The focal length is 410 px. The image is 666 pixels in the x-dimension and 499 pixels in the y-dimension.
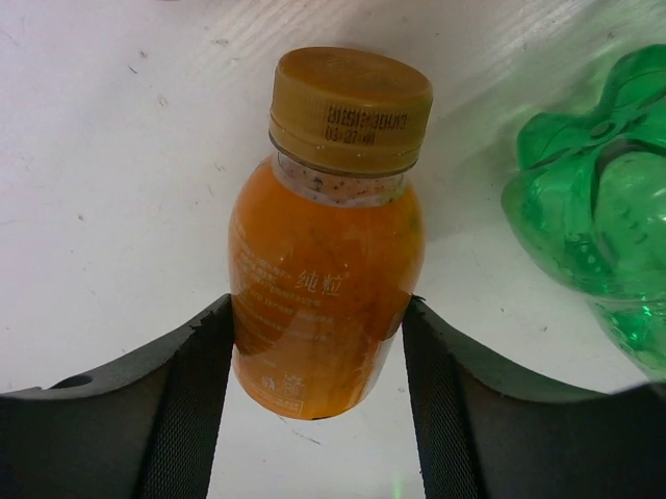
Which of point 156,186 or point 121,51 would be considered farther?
point 156,186

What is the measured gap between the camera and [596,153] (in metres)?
0.09

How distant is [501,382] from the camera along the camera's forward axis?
70mm

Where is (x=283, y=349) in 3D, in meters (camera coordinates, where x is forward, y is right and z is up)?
(0.120, -0.017, -0.029)

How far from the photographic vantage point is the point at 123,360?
0.294 feet

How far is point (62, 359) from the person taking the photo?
28.6 cm

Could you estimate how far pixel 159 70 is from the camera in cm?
14.0

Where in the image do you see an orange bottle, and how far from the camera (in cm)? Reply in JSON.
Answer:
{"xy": [329, 281], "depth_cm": 10.5}

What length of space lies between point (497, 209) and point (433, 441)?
3.36 inches

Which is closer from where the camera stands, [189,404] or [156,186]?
[189,404]

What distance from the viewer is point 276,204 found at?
0.10 metres

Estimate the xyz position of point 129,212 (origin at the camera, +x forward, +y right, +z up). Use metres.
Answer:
(0.185, -0.096, 0.018)

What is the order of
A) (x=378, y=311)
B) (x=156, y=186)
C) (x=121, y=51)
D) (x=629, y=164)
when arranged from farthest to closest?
(x=156, y=186), (x=121, y=51), (x=378, y=311), (x=629, y=164)

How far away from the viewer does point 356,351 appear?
123 mm

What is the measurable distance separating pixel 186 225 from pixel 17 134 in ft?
0.26

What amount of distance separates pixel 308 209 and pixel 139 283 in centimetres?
15.4

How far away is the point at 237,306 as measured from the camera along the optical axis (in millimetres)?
126

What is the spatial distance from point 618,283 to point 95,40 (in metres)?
0.18
